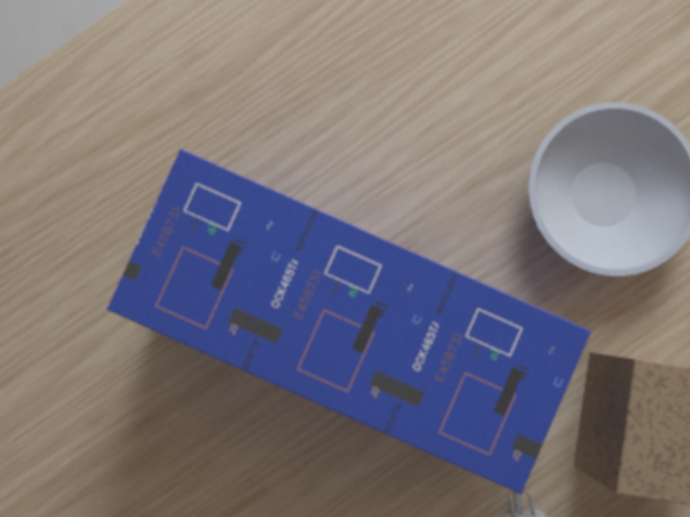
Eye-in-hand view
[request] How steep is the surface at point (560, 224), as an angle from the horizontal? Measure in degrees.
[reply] 34°
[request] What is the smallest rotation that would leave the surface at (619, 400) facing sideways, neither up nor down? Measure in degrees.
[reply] 0°
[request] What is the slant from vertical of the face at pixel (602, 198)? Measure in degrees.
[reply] 90°
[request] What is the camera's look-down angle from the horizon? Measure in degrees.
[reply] 86°
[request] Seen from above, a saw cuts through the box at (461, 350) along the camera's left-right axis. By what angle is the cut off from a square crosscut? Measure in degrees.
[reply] 66°
